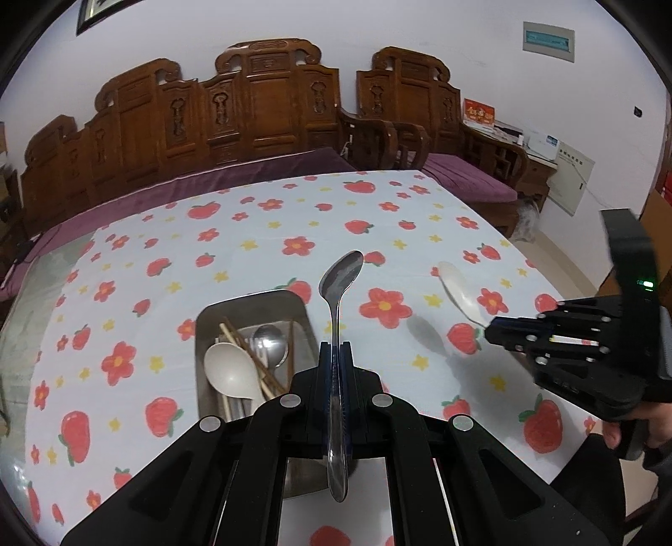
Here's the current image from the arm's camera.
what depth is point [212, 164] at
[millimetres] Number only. 1053
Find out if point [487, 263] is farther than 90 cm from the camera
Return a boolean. False
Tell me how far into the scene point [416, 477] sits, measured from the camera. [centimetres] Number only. 4.7
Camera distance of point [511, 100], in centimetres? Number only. 119.8
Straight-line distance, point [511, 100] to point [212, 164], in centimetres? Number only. 206.4
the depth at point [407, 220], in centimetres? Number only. 50.9
